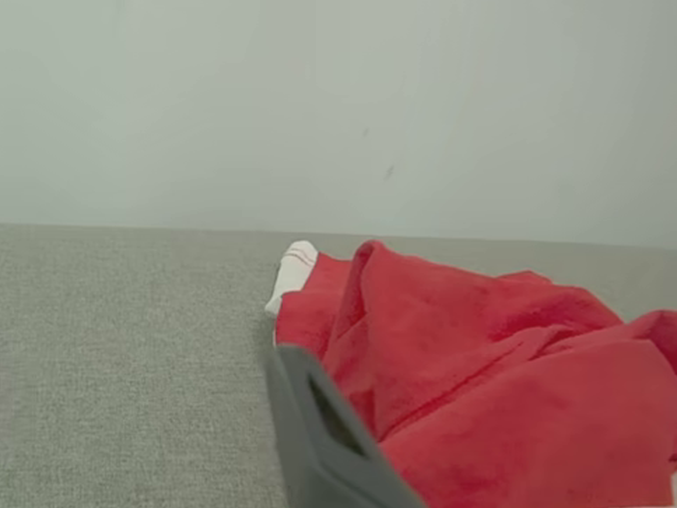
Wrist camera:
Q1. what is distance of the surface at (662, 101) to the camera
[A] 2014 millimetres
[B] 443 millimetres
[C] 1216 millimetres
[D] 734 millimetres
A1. D

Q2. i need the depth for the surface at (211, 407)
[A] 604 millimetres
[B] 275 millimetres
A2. B

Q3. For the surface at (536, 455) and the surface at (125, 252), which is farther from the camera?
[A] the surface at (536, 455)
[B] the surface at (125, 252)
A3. B

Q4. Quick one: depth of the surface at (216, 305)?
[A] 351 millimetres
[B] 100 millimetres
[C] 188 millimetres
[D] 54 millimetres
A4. A

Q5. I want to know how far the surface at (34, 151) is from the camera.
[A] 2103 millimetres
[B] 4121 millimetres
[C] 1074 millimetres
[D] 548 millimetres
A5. D

